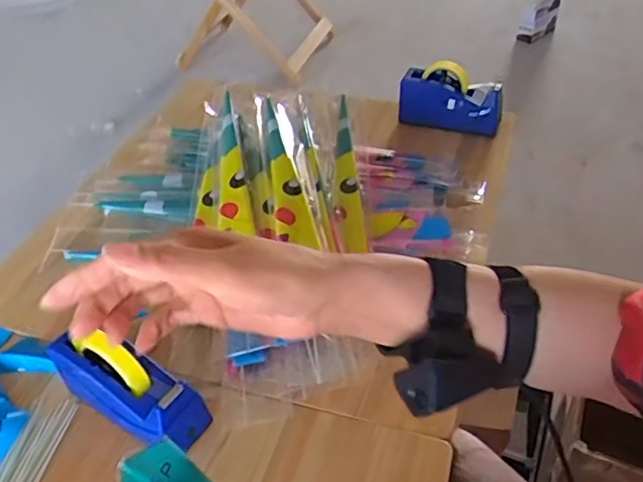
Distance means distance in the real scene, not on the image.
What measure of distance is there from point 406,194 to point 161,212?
0.442 m

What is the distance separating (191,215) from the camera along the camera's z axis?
1.073 metres

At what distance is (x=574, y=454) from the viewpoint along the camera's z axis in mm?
797

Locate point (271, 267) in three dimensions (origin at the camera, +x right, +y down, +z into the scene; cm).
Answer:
(-2.8, 1.4, 33.1)

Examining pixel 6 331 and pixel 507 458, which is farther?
pixel 507 458

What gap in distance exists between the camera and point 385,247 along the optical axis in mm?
946

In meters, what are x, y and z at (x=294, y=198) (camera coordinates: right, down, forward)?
(-0.044, -0.070, 0.985)

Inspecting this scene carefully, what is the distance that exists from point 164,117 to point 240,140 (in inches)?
12.76

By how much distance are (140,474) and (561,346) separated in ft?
0.920

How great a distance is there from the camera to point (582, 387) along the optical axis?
1.373 ft

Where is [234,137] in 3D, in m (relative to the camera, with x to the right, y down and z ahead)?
(-0.169, -0.201, 1.171)

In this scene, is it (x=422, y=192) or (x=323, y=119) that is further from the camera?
(x=323, y=119)

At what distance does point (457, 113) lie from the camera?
4.049 ft

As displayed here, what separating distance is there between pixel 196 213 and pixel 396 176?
37.0 centimetres

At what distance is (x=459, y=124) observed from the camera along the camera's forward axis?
1252mm

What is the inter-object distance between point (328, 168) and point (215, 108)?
0.306 metres

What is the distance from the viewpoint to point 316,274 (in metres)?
0.343

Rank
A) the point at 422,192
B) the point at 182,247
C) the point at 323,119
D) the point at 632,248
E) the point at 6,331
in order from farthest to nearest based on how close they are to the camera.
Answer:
the point at 632,248, the point at 323,119, the point at 422,192, the point at 6,331, the point at 182,247

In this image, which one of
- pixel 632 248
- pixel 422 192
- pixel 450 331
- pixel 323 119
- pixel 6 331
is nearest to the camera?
pixel 450 331

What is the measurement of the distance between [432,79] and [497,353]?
0.949 m

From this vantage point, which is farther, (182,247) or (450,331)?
(450,331)

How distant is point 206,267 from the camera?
319 millimetres

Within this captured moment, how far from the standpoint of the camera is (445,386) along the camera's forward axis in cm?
34.2
